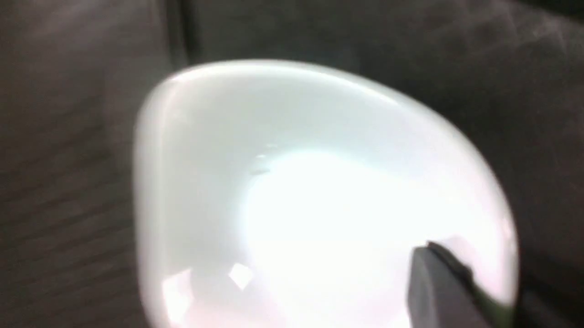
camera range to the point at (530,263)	143 mm
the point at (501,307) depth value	90 mm
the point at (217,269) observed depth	167 mm
